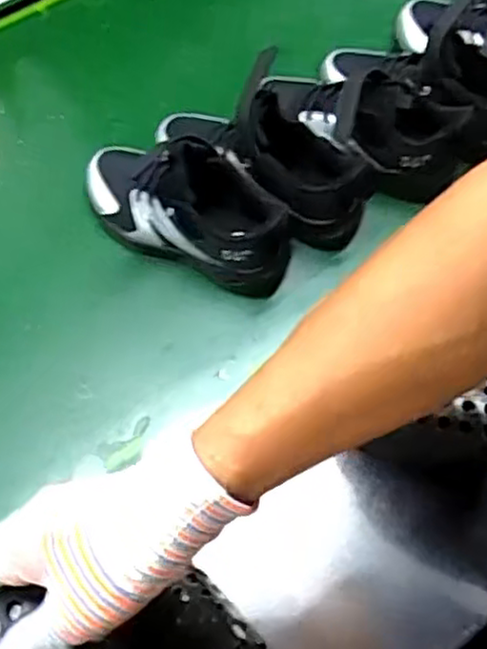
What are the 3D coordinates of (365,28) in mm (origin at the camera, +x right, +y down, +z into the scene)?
(190, -462, 1070)

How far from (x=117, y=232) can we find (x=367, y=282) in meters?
0.405

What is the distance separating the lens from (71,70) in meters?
0.803

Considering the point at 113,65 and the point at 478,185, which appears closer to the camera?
the point at 478,185

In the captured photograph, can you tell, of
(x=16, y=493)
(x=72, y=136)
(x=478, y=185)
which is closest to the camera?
(x=478, y=185)

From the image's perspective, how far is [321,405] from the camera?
0.319 meters

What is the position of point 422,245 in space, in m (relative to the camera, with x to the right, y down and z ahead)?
(0.078, -0.035, 0.312)

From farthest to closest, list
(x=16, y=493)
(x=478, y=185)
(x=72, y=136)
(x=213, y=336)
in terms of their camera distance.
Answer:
(x=72, y=136) → (x=213, y=336) → (x=16, y=493) → (x=478, y=185)

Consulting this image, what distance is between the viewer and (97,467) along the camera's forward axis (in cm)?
59.7

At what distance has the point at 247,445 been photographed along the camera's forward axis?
12.73 inches

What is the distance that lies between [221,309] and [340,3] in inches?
23.37

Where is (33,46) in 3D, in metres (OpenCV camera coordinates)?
(-0.245, -0.327, 0.774)

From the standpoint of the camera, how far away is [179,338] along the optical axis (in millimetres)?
651

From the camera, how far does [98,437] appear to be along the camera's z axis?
0.606 m

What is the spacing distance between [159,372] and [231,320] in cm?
8.4

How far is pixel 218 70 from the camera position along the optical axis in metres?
0.833

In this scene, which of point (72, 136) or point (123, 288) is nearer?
point (123, 288)

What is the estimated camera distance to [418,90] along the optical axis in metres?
0.682

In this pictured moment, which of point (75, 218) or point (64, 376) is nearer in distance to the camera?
point (64, 376)

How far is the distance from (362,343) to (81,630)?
0.616 ft

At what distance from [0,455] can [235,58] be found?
54.4cm

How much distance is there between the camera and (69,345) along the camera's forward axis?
0.642m

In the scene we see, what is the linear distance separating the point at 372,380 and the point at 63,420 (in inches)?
14.57
